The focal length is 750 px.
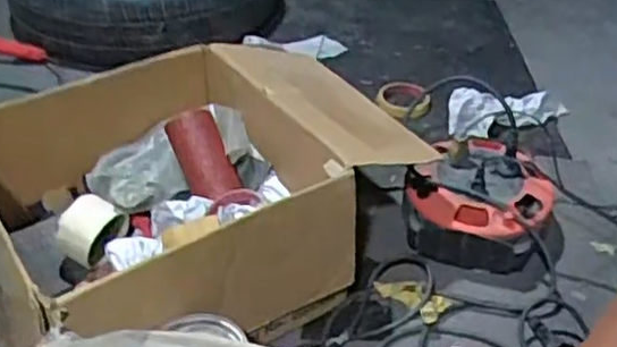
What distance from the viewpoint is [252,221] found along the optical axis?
74.9 cm

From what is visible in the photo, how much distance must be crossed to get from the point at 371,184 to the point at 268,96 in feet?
0.78

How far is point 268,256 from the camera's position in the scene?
30.60 inches

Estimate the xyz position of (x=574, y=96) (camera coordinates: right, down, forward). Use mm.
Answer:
(463, -134, 1282)

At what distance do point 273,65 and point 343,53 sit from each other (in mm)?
400

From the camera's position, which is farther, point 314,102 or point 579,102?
point 579,102

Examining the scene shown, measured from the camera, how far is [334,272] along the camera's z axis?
83.9 centimetres

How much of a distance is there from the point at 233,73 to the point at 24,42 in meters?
0.67

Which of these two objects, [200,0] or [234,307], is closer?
[234,307]

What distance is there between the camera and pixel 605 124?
1.31m

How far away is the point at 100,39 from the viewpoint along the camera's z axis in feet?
4.55

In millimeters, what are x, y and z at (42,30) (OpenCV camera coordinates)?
(-494, -267, 1434)

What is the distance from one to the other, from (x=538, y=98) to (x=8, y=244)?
0.85 meters

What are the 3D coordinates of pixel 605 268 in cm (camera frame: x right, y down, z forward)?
(40.1, 12.8, 98.8)

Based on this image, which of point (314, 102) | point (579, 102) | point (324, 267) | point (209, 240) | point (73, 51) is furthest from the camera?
point (73, 51)

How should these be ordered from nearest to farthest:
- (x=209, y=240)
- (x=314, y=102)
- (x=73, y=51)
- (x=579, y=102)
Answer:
1. (x=209, y=240)
2. (x=314, y=102)
3. (x=579, y=102)
4. (x=73, y=51)

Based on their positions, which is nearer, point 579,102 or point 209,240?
point 209,240

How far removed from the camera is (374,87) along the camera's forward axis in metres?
1.33

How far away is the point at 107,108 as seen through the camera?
1.01 meters

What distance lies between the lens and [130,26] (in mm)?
1356

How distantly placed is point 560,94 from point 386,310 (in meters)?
0.56

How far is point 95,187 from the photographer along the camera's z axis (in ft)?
3.22

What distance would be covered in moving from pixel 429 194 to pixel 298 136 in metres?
0.20
